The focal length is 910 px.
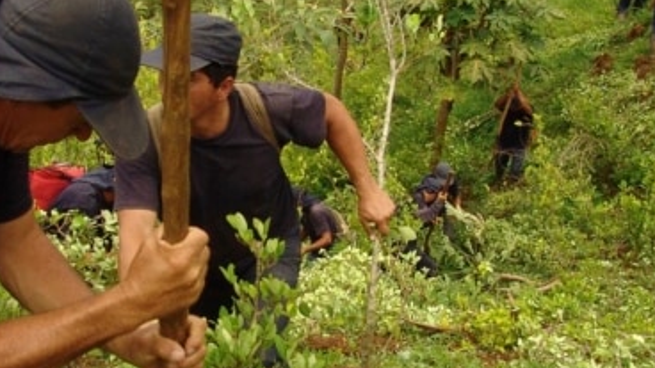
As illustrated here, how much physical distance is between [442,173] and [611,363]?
3360 mm

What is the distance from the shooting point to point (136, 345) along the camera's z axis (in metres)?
1.97

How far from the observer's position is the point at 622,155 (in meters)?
9.14

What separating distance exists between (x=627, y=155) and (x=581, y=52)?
9.68 feet

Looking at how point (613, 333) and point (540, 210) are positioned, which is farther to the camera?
point (540, 210)

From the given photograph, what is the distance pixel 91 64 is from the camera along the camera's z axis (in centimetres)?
177

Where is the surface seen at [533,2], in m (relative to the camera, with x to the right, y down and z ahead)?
(1.96, -1.74, 8.94)

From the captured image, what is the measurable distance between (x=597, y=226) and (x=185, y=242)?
19.8ft

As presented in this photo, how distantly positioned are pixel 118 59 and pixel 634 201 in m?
5.94

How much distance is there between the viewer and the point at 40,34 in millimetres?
1740

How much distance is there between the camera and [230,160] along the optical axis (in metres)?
3.40

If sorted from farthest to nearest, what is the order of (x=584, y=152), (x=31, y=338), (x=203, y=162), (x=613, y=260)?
(x=584, y=152)
(x=613, y=260)
(x=203, y=162)
(x=31, y=338)

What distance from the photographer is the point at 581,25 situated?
42.2 feet

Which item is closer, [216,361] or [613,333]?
[216,361]

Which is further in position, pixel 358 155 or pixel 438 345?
pixel 438 345

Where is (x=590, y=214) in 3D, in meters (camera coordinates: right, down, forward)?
(2.02, 0.23, 7.28)

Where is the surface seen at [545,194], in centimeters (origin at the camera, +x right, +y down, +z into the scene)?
(171, 8, 742)

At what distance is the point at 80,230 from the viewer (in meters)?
3.44

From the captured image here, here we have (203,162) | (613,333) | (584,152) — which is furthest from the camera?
(584,152)

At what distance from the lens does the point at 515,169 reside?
31.6 feet

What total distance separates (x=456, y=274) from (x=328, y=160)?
85.3 inches

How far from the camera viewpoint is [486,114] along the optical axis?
10.7m

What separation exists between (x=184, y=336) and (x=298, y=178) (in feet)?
20.9
